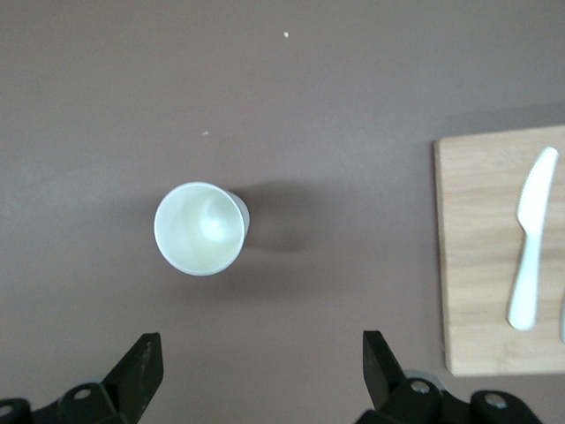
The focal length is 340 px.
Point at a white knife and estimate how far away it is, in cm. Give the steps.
Location: (531, 252)
Endpoints: (517, 329), (542, 151)
Span in pixels = √((542 - 517)² + (329 - 151)²) = 180 px
Real span ≈ 17.3 cm
Distance = focal length × real span / span in pixels = 340 × 17.3 / 180 = 32.7 cm
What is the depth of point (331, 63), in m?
0.336
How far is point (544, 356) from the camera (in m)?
0.335
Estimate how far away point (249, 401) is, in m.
0.375
